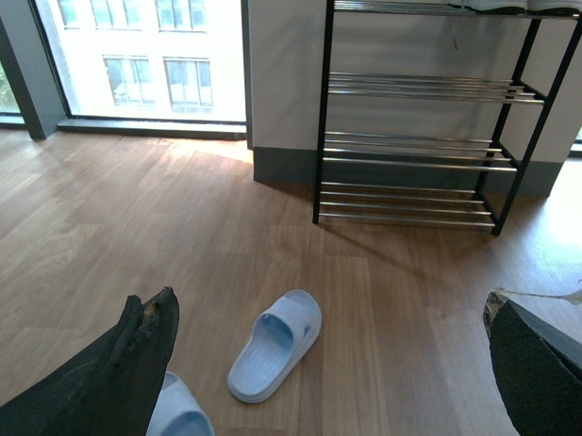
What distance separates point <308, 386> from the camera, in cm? Approx. 62.6 cm.
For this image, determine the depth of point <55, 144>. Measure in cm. Approx. 147.1 cm.
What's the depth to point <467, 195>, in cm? Approx. 118.3 cm.
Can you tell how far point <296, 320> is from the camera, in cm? Approx. 66.6 cm.
